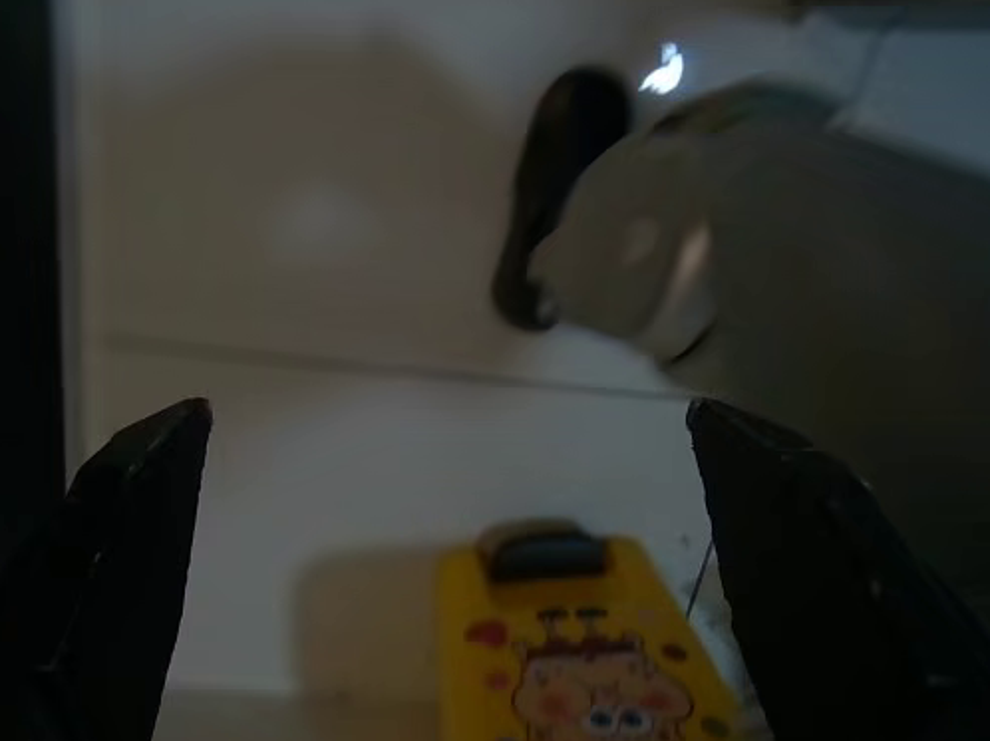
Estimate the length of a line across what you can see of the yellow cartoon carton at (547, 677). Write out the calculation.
Real size ≈ 19.7 cm
Opposite edges: (442, 677), (718, 677)
Size in pixels = 718 − 442 = 276 px
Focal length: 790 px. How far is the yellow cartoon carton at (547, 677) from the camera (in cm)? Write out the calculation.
Distance from the camera = focal length × real size / size in pixels = 790 × 19.7 / 276 = 56.4 cm
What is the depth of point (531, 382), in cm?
64.1
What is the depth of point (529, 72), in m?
0.555
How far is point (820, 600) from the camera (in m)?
0.078
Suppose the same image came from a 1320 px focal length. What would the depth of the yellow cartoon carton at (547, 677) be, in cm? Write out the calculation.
Distance from the camera = focal length × real size / size in pixels = 1320 × 19.7 / 276 = 94.2 cm
